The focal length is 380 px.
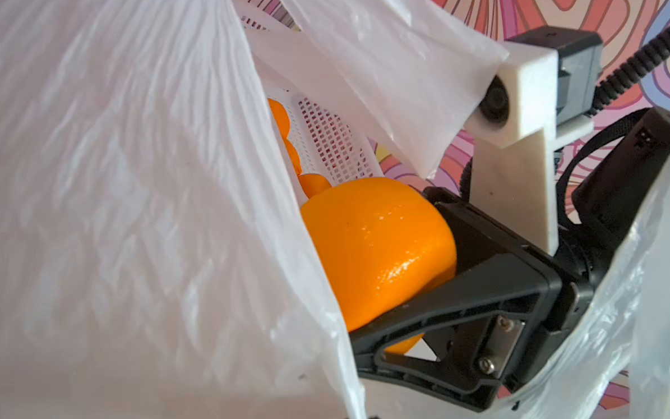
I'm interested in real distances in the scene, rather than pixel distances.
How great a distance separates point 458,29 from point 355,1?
32 millimetres

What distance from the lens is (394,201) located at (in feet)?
0.460

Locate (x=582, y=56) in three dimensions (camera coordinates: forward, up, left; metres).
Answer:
(0.124, 0.048, -0.083)

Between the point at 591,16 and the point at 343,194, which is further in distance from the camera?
the point at 591,16

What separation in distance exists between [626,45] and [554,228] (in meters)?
0.592

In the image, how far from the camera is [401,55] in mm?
116

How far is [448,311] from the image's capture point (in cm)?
13.5

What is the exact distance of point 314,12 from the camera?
11.2 centimetres

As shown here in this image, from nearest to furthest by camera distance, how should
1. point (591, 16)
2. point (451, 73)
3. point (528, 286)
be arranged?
point (451, 73) → point (528, 286) → point (591, 16)

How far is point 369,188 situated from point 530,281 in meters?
0.071

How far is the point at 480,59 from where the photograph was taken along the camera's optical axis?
0.385 feet

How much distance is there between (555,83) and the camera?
0.406 ft

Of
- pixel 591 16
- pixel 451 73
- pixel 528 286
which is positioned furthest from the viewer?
pixel 591 16

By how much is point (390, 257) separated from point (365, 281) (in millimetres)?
12

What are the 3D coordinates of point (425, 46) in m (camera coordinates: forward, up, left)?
(0.116, 0.046, -0.028)

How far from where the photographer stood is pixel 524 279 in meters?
0.142

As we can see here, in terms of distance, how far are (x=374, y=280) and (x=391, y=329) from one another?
18mm

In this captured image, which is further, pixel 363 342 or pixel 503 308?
pixel 503 308

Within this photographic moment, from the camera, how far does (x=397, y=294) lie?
13.2 cm

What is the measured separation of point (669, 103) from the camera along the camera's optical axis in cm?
54.9

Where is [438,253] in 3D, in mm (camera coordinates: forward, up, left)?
(140, -16, -40)

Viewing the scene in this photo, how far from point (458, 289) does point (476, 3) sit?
0.669m
